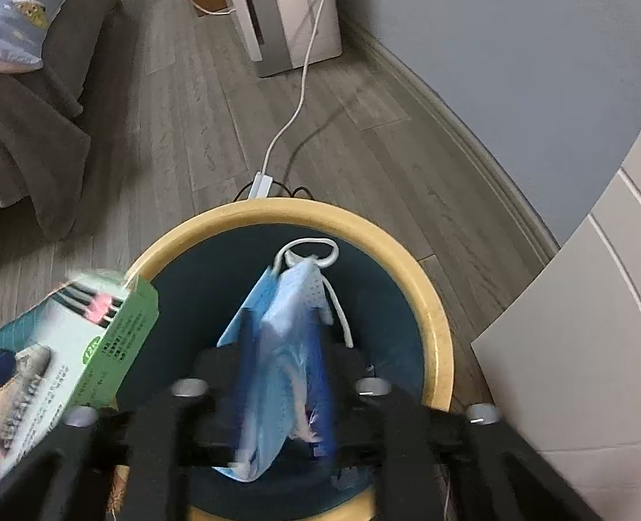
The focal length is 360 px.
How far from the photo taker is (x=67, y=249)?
2.040 ft

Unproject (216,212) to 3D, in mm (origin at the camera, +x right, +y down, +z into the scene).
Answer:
(-84, -39, 279)

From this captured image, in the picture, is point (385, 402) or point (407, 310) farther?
point (407, 310)

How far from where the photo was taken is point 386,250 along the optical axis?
25.2cm

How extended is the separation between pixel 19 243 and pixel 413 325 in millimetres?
903

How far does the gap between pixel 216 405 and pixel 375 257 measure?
0.648 feet

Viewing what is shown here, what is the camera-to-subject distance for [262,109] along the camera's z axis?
745mm

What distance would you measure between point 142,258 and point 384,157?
49.6 cm

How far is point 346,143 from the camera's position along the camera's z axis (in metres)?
0.665

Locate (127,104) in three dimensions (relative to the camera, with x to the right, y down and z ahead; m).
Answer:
(-0.551, -0.448, 0.853)

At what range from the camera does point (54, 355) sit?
0.114 meters

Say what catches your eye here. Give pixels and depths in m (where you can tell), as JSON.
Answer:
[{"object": "folded blue face mask", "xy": [286, 366]}, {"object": "bin", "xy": [437, 319], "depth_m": 0.224}, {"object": "white panelled door", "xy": [634, 319]}]

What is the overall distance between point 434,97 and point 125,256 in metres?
0.655

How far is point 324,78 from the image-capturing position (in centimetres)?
77.7

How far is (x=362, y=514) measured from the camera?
0.169 meters

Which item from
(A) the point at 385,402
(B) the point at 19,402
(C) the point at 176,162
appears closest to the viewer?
(A) the point at 385,402

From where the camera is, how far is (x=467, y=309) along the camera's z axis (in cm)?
48.7

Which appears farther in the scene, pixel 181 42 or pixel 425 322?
pixel 181 42
